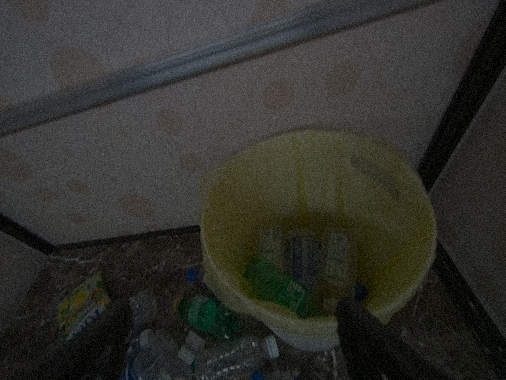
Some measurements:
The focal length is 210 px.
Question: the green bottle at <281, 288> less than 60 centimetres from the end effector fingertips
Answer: yes

